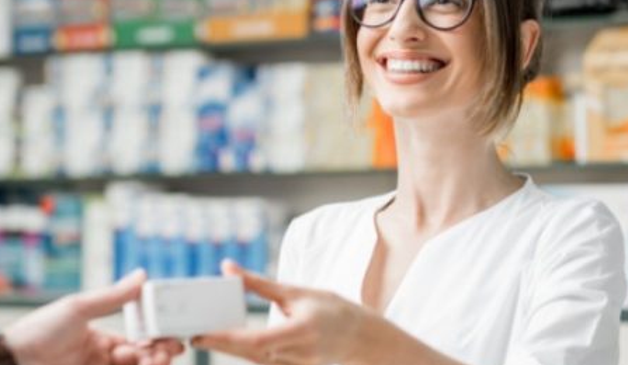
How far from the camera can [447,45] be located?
1.76 metres

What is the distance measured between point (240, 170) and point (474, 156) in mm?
2316

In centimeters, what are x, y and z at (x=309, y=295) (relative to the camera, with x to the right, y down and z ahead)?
(0, 10, 126)

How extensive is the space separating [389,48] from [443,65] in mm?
67

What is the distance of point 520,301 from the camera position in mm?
1671

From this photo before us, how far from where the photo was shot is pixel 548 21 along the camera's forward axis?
387 centimetres

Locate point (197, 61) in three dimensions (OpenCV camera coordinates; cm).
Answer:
(-33, -35, 416)

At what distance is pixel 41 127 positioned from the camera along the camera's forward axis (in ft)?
14.2

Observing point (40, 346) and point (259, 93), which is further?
point (259, 93)

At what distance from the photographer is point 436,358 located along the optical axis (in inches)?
53.7

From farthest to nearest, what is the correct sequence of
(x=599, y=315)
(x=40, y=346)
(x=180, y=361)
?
(x=180, y=361)
(x=599, y=315)
(x=40, y=346)

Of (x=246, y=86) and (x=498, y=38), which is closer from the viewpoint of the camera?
(x=498, y=38)

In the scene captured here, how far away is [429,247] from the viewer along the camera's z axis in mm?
1751

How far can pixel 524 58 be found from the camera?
1857mm

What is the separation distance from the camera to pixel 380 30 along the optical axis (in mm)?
1805

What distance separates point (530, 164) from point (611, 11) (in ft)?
1.43

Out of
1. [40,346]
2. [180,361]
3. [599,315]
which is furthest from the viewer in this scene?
[180,361]

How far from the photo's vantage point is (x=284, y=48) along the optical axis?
4.39 metres

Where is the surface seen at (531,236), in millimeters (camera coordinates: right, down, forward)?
(249, 63, 1702)

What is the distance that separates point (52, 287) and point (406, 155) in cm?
261

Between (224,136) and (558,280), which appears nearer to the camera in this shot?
(558,280)

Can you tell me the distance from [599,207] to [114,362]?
0.67m

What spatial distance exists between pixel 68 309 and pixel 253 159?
2.89 m
